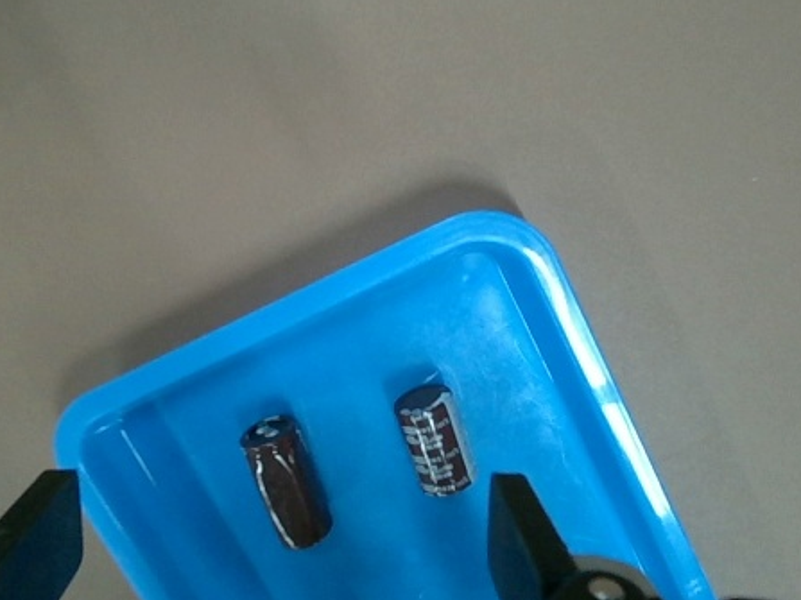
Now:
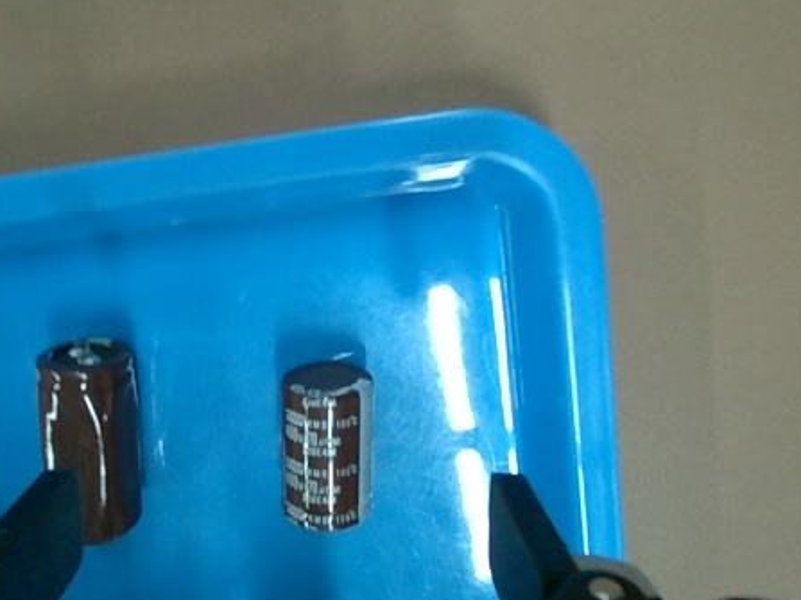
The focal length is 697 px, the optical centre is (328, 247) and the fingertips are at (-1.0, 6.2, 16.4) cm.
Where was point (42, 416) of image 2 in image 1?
[254, 476]
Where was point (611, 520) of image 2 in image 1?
[632, 435]
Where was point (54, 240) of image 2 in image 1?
[223, 367]
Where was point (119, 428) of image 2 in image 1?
[302, 469]
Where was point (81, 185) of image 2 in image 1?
[232, 335]
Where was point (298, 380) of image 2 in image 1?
[404, 406]
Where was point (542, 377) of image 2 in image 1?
[556, 357]
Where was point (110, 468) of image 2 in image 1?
[305, 495]
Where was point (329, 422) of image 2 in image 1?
[431, 426]
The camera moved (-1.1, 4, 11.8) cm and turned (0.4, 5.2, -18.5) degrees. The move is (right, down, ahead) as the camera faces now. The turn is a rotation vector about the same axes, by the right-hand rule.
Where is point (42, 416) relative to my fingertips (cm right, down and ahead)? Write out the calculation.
In image 1: (254, 476)
Lens distortion: small
With the camera's turn undone = (254, 476) rotated by (-0.4, -5.2, 18.5) degrees = (118, 439)
Parallax in x = 118 − 42 = 76 px
Pixels from centre = 118 − 328 = -210 px
Depth = (focal length × move right − pixels from centre × move ahead) ÷ parallax = (697 × (-1.1) − (-210) × 11.8) ÷ 76 = (-766.7 − (-2478)) ÷ 76 = 1711.3 ÷ 76 = 22.5 cm
Right of the camera = (x − centre x) × depth ÷ focal length = (42 − 328) × 22.5 ÷ 697 = -9.2 cm
Down from the camera = (y − centre y) × depth ÷ focal length = (416 − 247) × 22.5 ÷ 697 = 5.5 cm
From the fingertips = (right, down, depth) − fingertips = (-9.2, 5.5, 22.5) − (-1.0, 6.2, 16.4) = (-8.2, -0.7, 6.1) cm
Between the fingers? no
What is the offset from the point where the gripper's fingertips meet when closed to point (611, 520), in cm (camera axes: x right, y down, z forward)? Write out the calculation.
In image 1: (632, 435)
Lens distortion: small
With the camera's turn undone = (632, 435) rotated by (-0.4, -5.2, 18.5) degrees = (488, 509)
Parallax in x = 488 − 611 = -123 px
Pixels from centre = 488 − 328 = 160 px
Depth = (focal length × move right − pixels from centre × move ahead) ÷ parallax = (697 × (-1.1) − 160 × 11.8) ÷ (-123) = (-766.7 − 1888) ÷ (-123) = -2654.7 ÷ (-123) = 21.6 cm
Right of the camera = (x − centre x) × depth ÷ focal length = (611 − 328) × 21.6 ÷ 697 = 8.8 cm
Down from the camera = (y − centre y) × depth ÷ focal length = (520 − 247) × 21.6 ÷ 697 = 8.5 cm
From the fingertips = (right, down, depth) − fingertips = (8.8, 8.5, 21.6) − (-1.0, 6.2, 16.4) = (9.8, 2.3, 5.2) cm
Between the fingers? no
